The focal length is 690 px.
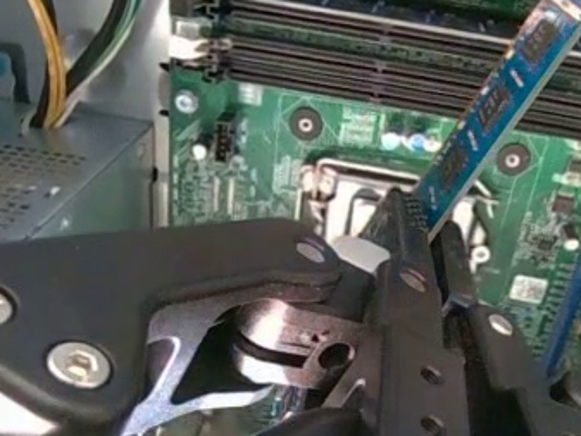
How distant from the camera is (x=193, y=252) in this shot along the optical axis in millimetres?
103

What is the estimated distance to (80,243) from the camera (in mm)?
94

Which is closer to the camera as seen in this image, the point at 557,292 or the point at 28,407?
the point at 28,407

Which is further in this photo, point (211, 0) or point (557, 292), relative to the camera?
point (557, 292)

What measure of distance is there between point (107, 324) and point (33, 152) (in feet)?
0.554

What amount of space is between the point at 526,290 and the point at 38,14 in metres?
0.195

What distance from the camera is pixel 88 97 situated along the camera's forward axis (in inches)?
10.70

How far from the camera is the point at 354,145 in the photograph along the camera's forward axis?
0.822 feet

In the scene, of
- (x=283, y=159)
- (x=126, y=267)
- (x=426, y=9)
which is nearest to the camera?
(x=126, y=267)

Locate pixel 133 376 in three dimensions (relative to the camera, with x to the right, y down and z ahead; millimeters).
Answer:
(-17, 18, 77)

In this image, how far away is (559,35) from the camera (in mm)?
142

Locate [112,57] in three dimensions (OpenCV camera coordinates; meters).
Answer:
(-0.064, -0.058, 0.264)

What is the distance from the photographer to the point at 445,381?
0.094 meters

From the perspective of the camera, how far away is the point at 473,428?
107mm

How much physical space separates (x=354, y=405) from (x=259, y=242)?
3.3 centimetres

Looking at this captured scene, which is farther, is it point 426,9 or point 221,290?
point 426,9

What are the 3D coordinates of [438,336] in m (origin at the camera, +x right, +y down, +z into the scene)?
(0.024, 0.019, 0.108)

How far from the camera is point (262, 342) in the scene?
0.376 ft

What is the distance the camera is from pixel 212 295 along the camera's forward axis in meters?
0.098

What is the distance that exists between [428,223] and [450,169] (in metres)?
0.014

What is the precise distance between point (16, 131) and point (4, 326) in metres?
0.190

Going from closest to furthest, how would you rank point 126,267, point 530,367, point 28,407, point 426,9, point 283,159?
1. point 28,407
2. point 126,267
3. point 530,367
4. point 426,9
5. point 283,159
